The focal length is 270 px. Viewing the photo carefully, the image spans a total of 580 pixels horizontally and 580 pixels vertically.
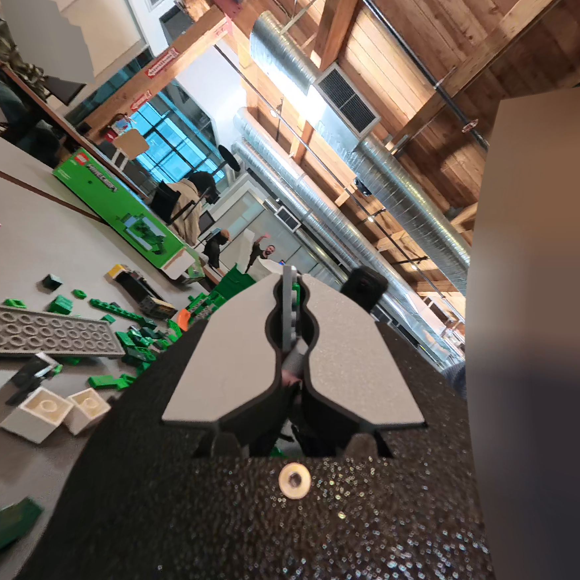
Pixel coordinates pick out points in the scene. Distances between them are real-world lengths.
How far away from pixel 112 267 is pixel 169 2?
556.6 centimetres

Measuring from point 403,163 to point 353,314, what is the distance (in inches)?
162.69

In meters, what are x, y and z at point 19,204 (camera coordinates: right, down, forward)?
(-0.292, -0.091, 0.292)

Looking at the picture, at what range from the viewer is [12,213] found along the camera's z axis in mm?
265

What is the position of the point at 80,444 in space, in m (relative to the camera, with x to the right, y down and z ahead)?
(-0.098, 0.073, 0.125)

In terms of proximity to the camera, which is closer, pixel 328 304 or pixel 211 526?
pixel 211 526

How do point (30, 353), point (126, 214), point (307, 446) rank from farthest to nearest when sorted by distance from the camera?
1. point (126, 214)
2. point (307, 446)
3. point (30, 353)

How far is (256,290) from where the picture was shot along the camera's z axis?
0.11 meters

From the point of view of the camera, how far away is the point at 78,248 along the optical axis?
0.32 meters

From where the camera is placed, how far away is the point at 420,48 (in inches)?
97.51

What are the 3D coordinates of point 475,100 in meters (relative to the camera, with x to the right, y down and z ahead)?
(1.697, -1.722, 2.457)

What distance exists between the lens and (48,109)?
6.020 feet

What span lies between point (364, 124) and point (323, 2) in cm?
144.5

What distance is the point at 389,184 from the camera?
2857mm

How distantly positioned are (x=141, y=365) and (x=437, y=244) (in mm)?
3357

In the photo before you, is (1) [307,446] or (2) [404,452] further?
(1) [307,446]

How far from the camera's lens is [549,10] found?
176.7 cm

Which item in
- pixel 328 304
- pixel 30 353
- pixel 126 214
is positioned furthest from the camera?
pixel 126 214

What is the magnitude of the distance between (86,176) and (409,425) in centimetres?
68.3

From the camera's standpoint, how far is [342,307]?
0.335 ft

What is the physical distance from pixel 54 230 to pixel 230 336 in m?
0.34

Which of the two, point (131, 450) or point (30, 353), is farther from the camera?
point (30, 353)

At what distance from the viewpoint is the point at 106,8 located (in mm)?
3450
